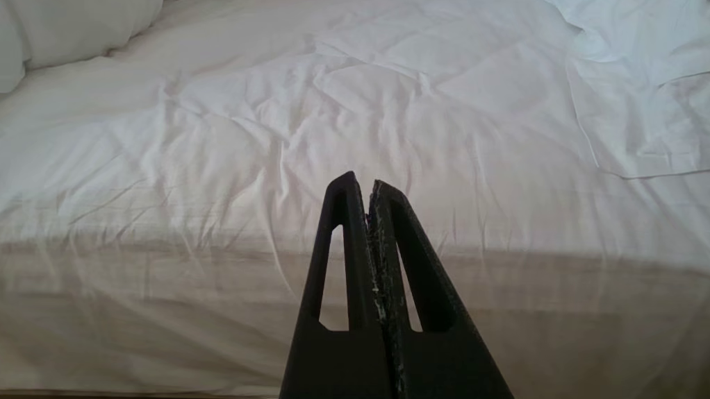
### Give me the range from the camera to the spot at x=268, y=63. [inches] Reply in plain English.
The spot at x=268, y=63 is at a depth of 22.4 inches.

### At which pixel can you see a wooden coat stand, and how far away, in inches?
I'd need a view that shows the wooden coat stand, and this one doesn't.

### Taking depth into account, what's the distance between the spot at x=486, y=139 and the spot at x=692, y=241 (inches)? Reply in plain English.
Going straight from the spot at x=486, y=139 to the spot at x=692, y=241 covers 7.2 inches.

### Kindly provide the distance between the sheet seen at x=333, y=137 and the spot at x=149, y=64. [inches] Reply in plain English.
The sheet seen at x=333, y=137 and the spot at x=149, y=64 sit about 12.0 inches from each other.

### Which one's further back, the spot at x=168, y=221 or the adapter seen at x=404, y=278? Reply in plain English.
I can't tell, because I don't see any adapter.

